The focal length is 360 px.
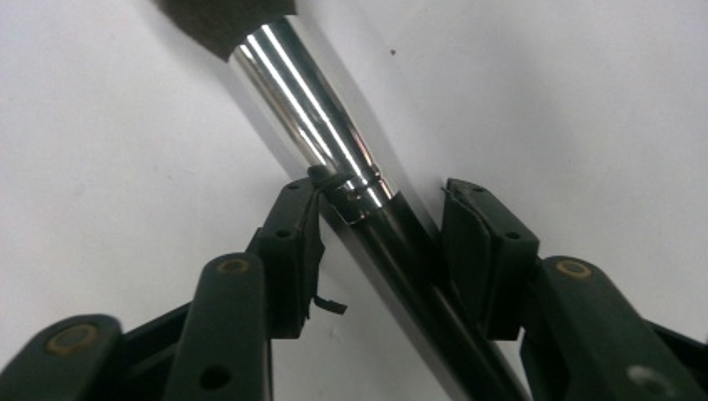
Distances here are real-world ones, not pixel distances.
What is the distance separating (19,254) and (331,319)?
95 millimetres

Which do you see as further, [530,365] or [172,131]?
[172,131]

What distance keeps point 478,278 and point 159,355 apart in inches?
2.36

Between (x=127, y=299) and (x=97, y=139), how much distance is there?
0.048 meters

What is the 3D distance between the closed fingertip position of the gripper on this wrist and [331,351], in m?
0.044

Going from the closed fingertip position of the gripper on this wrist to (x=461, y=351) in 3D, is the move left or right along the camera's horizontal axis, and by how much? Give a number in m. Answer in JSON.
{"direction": "right", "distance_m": 0.019}

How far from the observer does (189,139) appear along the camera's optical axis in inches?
4.08

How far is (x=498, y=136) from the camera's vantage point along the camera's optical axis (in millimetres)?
105

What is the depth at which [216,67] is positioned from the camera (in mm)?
101

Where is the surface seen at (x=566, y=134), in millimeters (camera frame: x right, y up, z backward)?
(62, 19, -106)

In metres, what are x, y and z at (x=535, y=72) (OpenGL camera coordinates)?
(0.052, 0.036, -0.103)

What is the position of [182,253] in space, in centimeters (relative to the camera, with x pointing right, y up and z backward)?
(-5.1, -1.6, -10.8)

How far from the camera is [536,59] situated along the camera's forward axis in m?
0.102

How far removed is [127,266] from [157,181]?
28 millimetres

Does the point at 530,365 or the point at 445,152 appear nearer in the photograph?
the point at 530,365

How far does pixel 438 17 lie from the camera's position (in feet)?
0.330

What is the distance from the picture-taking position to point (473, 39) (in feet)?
0.333

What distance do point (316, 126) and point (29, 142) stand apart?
0.281 ft

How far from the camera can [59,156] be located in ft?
0.338

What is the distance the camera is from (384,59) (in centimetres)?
10.2

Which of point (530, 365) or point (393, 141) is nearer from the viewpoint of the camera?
point (530, 365)

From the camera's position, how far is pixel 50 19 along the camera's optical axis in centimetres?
9.8

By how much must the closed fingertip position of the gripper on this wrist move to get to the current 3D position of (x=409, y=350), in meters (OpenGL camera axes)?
(0.009, -0.041, -0.001)

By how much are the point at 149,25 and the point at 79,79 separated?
0.025 metres

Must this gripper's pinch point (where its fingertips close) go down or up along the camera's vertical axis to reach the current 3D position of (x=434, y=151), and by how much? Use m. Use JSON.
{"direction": "up", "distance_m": 0.021}
